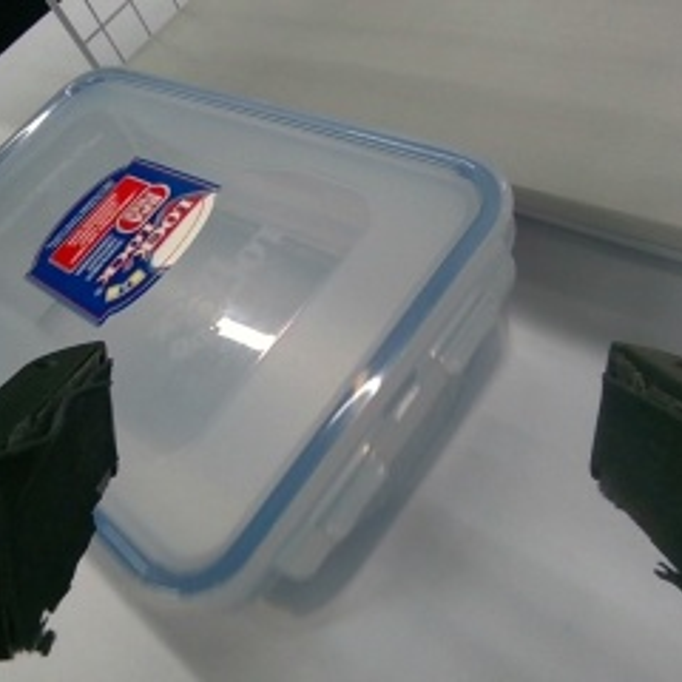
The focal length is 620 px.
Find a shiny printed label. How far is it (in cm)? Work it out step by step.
Pixel: (123, 234)
Opposite edges: (62, 297), (184, 174)
Span in the image = sqrt((184 - 62)^2 + (297 - 174)^2) = 173 px
Real span: about 4.9 cm
Depth = focal length * real span / span in the image = 620 * 4.9 / 173 = 17.6 cm
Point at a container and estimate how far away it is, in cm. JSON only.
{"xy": [268, 353], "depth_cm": 13.7}
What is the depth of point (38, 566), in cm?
6.9
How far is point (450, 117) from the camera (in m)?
0.24
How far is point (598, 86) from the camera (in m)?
0.22
